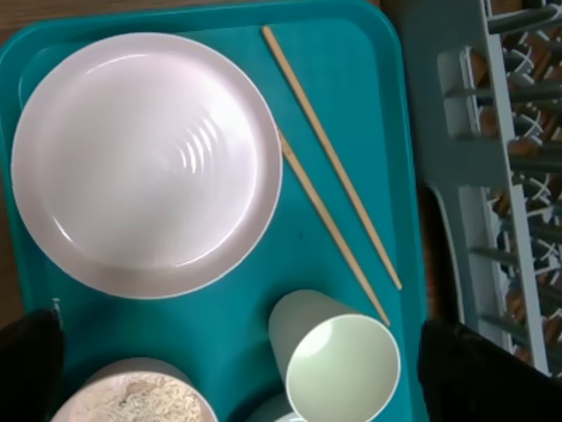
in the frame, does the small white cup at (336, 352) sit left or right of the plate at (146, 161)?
Right
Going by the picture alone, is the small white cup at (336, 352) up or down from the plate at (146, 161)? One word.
Down
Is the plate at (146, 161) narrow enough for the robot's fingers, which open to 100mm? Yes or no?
No
